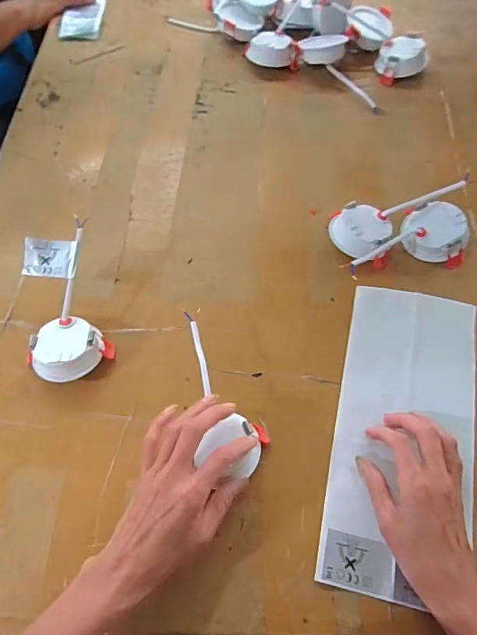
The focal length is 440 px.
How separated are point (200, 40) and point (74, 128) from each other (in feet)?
0.84

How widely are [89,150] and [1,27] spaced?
0.34 metres

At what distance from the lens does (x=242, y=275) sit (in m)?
0.52

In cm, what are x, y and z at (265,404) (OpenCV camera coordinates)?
(2.7, 8.7, 44.6)

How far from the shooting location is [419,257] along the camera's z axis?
1.679 feet

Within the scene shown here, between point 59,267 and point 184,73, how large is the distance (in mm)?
392

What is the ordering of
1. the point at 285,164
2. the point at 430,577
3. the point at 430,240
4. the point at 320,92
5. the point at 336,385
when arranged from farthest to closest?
the point at 320,92, the point at 285,164, the point at 430,240, the point at 336,385, the point at 430,577

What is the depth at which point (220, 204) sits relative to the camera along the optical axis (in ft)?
1.84

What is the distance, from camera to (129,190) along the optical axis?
578 mm

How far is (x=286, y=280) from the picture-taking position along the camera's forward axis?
506 mm

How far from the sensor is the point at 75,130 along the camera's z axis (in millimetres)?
627

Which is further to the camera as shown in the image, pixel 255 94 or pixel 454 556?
pixel 255 94

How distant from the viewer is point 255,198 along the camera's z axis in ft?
1.84

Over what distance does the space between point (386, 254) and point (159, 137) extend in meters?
0.35

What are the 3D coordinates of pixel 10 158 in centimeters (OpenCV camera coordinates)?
(-30.6, -21.4, 59.6)

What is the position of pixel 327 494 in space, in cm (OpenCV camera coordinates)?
(8.2, 16.3, 40.7)

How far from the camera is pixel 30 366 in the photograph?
466mm

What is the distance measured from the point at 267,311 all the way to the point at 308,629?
0.29m

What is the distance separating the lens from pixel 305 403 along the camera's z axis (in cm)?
44.3

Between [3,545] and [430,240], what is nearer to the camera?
[3,545]

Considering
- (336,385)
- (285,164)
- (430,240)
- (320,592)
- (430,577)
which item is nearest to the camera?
(430,577)

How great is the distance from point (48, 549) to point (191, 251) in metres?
0.34

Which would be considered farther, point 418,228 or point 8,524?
point 418,228
